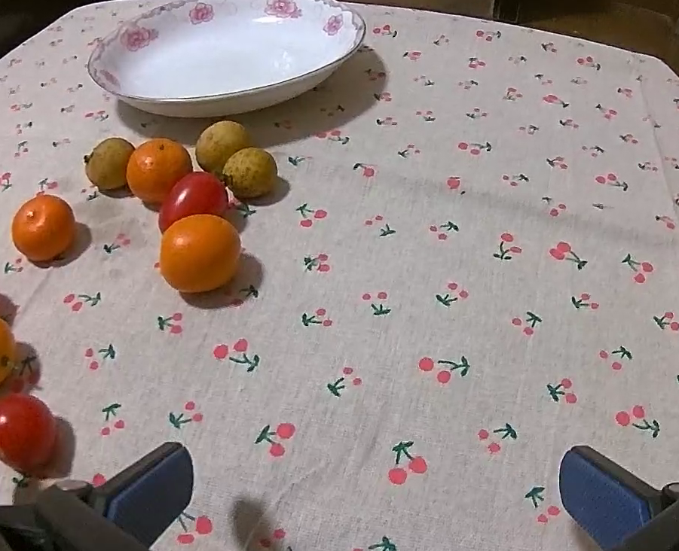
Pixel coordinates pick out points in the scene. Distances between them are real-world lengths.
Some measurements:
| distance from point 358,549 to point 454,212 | 168 mm |
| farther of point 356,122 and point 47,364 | Point 356,122 |
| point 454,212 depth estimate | 272 mm |
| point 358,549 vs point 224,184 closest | Point 358,549 |
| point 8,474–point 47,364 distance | 52 mm |
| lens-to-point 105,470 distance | 183 mm |
